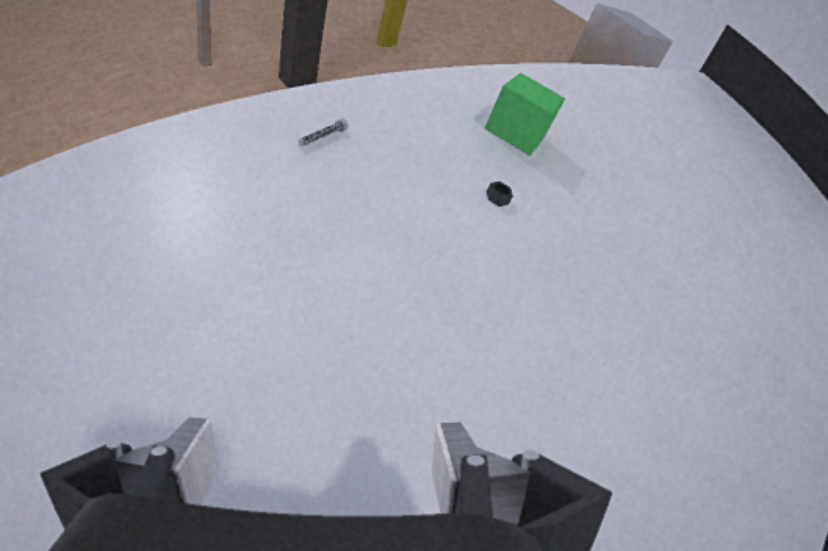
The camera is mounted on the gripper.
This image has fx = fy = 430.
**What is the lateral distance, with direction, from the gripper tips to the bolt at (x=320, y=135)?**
left: 1.8 centimeters

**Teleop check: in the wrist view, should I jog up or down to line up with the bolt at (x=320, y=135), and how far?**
up: 11.7 centimeters

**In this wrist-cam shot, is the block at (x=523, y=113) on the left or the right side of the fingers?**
right

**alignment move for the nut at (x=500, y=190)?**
right: 10.9 centimeters, up: 8.0 centimeters

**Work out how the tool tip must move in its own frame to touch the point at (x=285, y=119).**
left: 4.6 centimeters, up: 13.2 centimeters, forward: 20.3 centimeters

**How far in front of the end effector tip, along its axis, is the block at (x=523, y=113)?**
approx. 21.6 centimeters

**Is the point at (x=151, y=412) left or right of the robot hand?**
left

